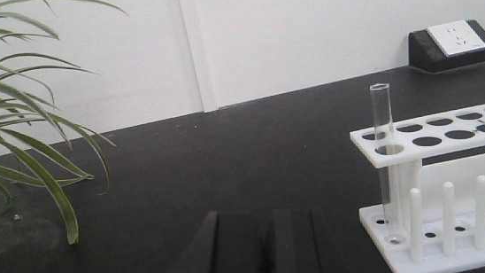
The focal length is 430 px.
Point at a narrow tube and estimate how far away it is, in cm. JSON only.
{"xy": [481, 223], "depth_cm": 36.0}
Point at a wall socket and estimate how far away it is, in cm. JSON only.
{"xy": [455, 37], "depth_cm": 87.5}
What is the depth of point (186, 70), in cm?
82.9
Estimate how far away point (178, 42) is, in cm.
80.8
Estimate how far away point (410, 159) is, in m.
0.351
